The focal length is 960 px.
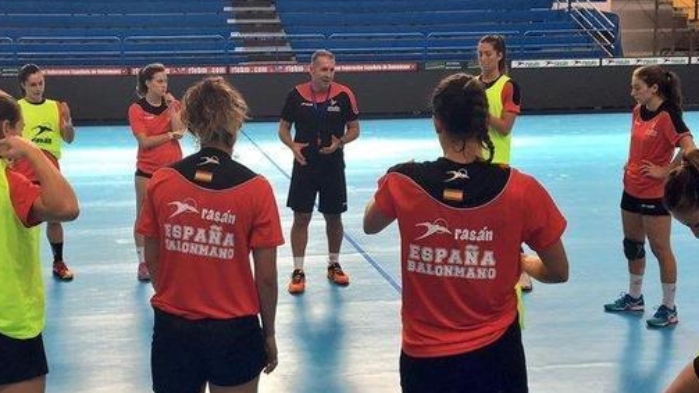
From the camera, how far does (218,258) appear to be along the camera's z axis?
11.8ft

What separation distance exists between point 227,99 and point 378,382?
9.27 feet

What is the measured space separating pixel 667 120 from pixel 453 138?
3.87 meters

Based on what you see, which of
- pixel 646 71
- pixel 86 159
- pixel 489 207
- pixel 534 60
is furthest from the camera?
pixel 534 60

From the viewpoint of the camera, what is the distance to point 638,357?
21.1ft

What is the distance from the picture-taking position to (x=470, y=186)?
3.31 metres

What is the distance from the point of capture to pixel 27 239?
12.2 feet

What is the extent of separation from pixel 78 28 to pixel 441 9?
890 centimetres

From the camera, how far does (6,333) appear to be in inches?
143

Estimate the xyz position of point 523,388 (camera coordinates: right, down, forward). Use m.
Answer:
(0.60, 0.67, 3.42)

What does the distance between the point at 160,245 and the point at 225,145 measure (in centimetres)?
46

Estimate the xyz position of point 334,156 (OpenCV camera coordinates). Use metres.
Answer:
(-0.13, -0.33, 7.91)

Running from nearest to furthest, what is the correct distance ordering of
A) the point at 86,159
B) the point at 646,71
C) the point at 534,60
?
the point at 646,71
the point at 86,159
the point at 534,60

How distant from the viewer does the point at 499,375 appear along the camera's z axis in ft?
11.1

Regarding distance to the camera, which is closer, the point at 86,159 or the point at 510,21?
the point at 86,159

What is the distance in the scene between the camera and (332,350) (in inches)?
256

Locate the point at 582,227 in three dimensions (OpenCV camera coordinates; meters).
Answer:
(2.42, 0.32, 10.24)

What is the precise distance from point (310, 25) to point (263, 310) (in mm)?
20067

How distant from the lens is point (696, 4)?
24.2 m

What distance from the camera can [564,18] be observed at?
2383 centimetres

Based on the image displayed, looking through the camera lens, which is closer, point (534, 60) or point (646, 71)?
point (646, 71)

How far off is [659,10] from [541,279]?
25.5 metres
